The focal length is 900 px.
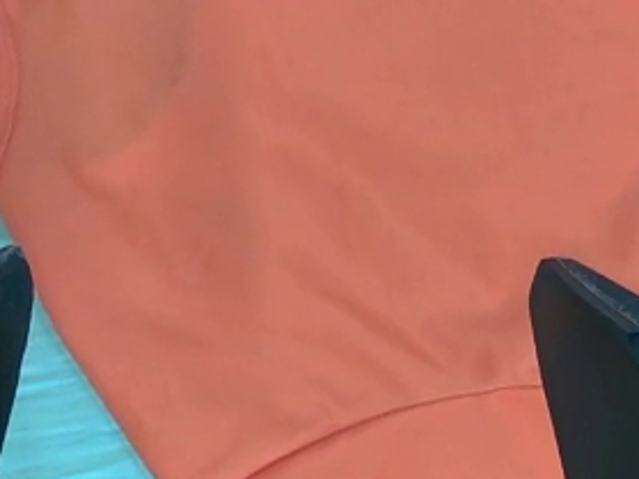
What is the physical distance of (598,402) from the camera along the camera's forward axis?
121 mm

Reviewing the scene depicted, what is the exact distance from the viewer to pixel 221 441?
352 millimetres

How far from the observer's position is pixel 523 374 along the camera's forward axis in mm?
378

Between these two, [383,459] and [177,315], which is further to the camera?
[383,459]

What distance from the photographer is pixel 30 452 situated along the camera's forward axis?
0.336 metres

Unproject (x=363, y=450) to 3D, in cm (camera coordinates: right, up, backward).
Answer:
(1.7, -8.3, -36.6)

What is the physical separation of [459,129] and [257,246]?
3.69 inches

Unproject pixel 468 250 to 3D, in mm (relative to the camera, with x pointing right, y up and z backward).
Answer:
(60, -4, -368)

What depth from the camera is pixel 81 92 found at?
326mm

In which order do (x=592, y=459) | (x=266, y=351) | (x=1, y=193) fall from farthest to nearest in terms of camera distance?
(x=266, y=351) → (x=1, y=193) → (x=592, y=459)

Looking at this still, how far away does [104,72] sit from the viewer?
32.7 centimetres

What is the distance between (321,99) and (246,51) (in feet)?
0.114

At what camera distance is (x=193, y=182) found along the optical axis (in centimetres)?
33.9

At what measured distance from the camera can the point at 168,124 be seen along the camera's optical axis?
1.098 ft

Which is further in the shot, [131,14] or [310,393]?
[310,393]

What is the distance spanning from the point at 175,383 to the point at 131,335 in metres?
0.025

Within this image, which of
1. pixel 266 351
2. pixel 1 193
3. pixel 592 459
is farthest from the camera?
pixel 266 351

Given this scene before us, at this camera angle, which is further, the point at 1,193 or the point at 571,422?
the point at 1,193

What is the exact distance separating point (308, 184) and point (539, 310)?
8.14 inches

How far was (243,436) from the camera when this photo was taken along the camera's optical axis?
0.354m

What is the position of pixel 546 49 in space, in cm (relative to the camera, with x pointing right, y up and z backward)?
(9.3, 7.9, -36.7)

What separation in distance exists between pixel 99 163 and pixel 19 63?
0.046 meters

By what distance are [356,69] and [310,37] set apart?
2.2 centimetres
